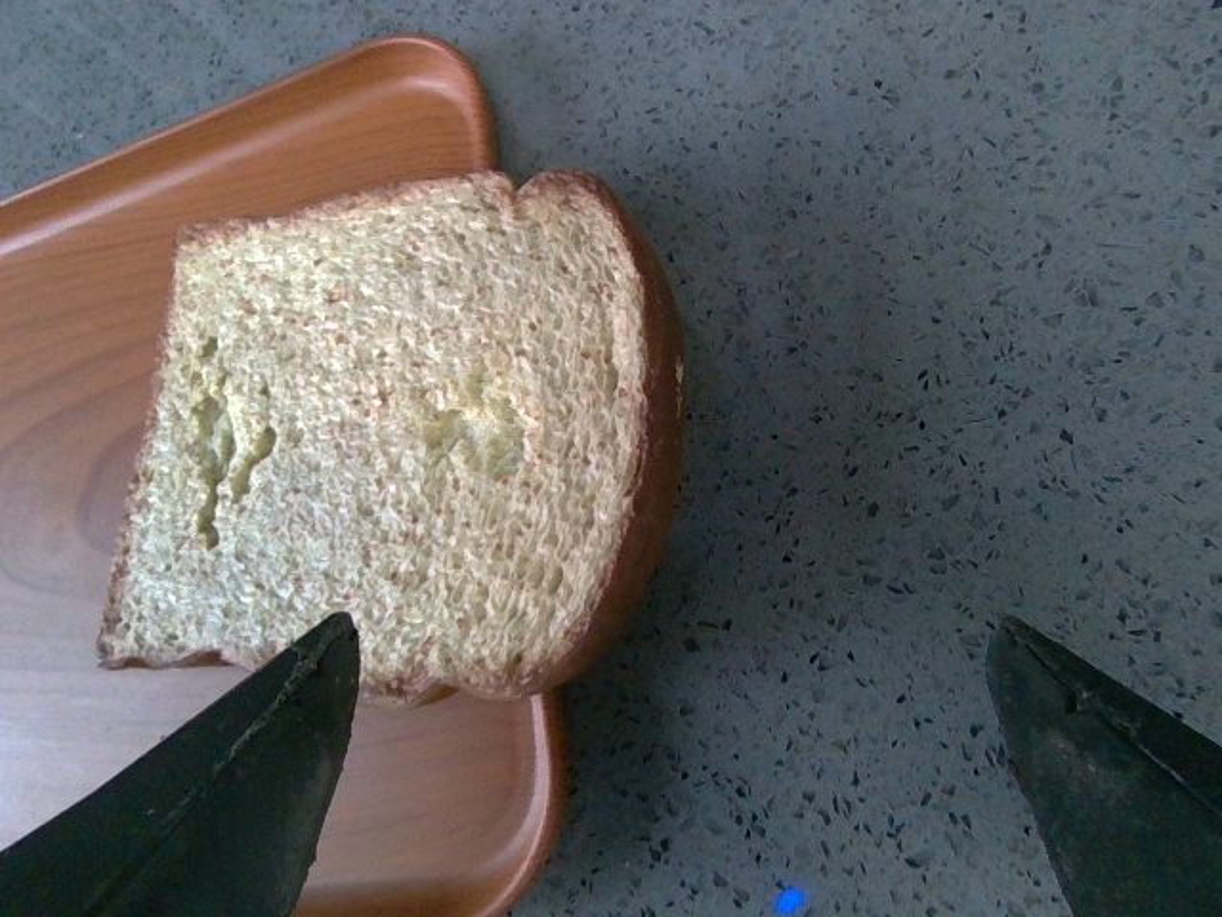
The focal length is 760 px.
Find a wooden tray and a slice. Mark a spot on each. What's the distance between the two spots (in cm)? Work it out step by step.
Wooden tray: at (443, 820), depth ≈ 16.3 cm
Slice: at (413, 425), depth ≈ 14.6 cm
Gap in the image plane ≈ 8.4 cm
Depth gap = 16.3 − 14.6 = 1.7 cm
Straight-line distance = √(gap in the image plane² + depth gap²) = √(8.4² + 1.7²) = 8.6 cm
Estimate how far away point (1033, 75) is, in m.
0.16
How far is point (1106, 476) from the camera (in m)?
0.14
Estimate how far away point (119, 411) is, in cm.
22.0
